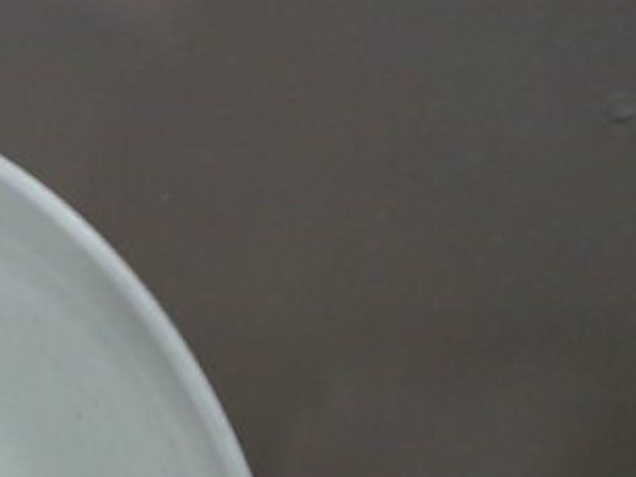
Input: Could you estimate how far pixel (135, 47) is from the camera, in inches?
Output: 10.0 in
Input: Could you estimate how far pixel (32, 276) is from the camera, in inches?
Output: 6.9 in
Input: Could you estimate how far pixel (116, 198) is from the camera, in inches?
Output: 10.2 in
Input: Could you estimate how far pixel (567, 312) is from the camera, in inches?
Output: 9.2 in
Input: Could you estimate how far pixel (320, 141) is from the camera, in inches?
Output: 9.6 in
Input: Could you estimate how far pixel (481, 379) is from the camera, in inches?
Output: 9.4 in
